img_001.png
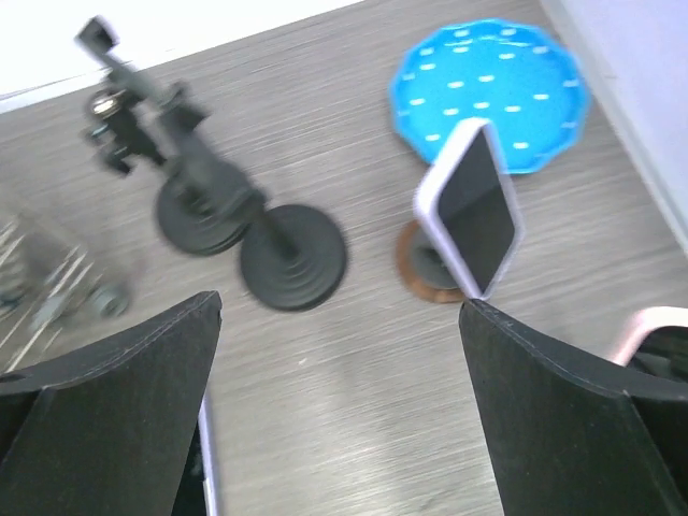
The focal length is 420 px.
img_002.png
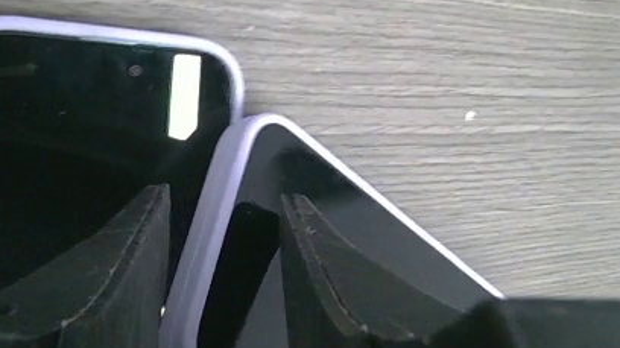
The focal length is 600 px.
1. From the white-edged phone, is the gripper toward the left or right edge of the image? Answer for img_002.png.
right
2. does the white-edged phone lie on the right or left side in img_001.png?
right
